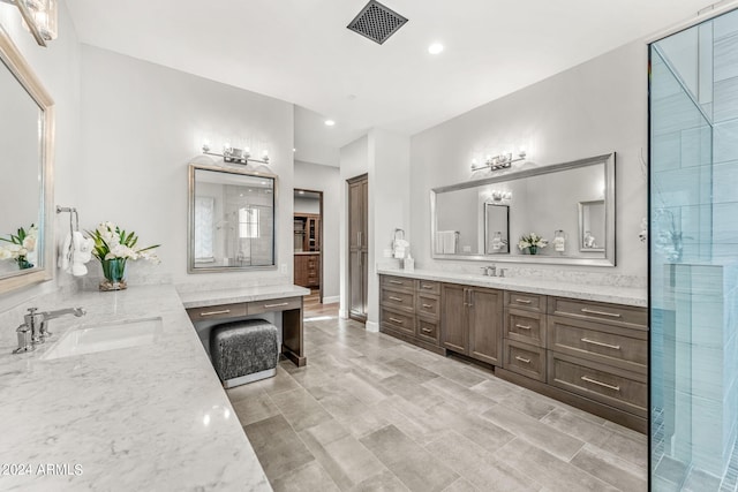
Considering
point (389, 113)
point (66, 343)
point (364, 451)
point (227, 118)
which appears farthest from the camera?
point (389, 113)

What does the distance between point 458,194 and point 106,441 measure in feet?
13.0

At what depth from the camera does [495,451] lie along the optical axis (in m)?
1.91

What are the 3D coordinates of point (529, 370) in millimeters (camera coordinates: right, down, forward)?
(1392, 1078, 2711)

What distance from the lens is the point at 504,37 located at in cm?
248

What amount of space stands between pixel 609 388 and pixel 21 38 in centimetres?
395

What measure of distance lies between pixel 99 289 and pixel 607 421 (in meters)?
3.96

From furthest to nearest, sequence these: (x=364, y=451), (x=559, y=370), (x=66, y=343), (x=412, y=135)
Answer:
(x=412, y=135) > (x=559, y=370) > (x=364, y=451) > (x=66, y=343)

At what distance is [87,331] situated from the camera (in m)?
1.44

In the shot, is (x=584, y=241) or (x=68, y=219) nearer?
(x=68, y=219)

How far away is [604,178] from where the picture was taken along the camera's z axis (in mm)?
2723

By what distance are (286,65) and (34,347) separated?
8.86 ft

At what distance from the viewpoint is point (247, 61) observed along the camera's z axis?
2.80m

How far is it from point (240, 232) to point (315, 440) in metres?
2.13

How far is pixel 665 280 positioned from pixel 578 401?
160 cm

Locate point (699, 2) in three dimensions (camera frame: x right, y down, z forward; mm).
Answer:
(2217, -1632, 2102)

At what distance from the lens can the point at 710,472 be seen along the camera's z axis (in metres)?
1.26

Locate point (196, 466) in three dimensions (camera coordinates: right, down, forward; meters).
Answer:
(-0.29, 0.37, 0.53)

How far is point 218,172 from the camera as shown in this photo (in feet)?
10.2

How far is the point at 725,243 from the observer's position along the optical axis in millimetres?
1188

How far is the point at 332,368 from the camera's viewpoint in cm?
315

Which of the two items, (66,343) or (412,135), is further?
(412,135)

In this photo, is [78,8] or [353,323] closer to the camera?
[78,8]
